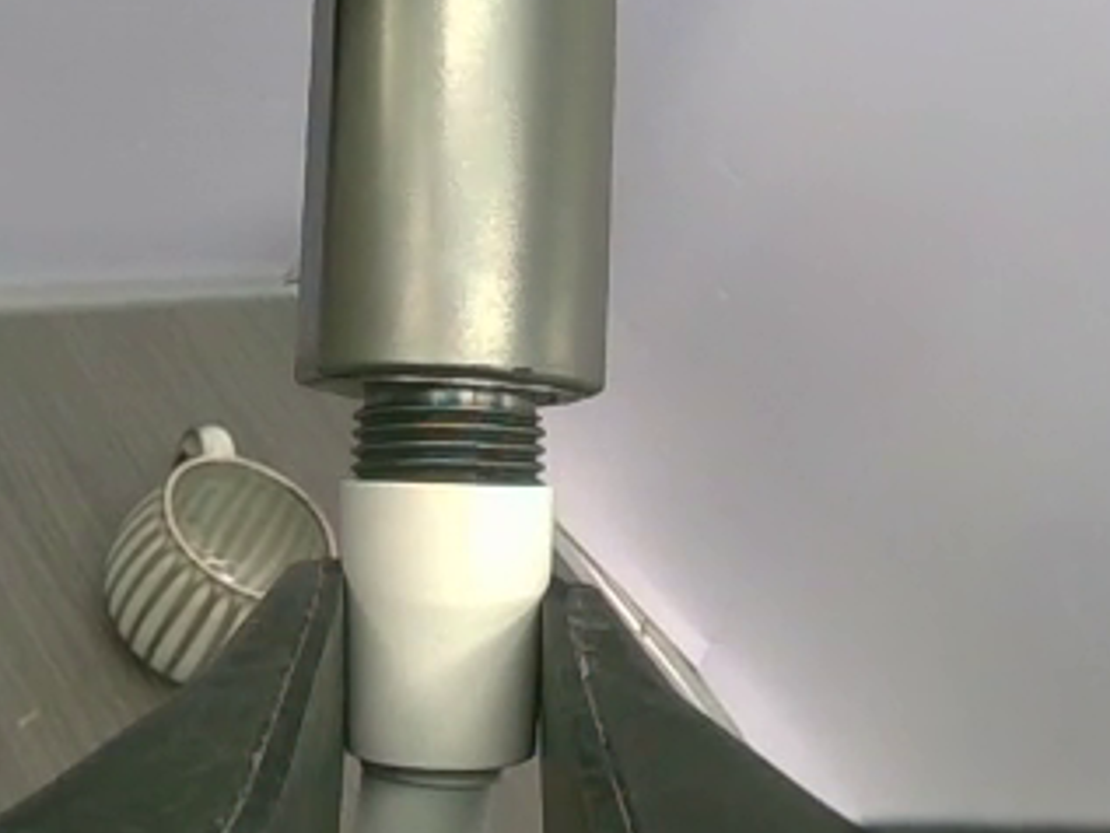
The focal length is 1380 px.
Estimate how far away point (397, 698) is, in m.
0.133
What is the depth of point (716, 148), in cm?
79.6
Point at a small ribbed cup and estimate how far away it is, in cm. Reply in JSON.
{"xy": [194, 579], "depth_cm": 58.2}
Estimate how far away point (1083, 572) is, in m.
0.684
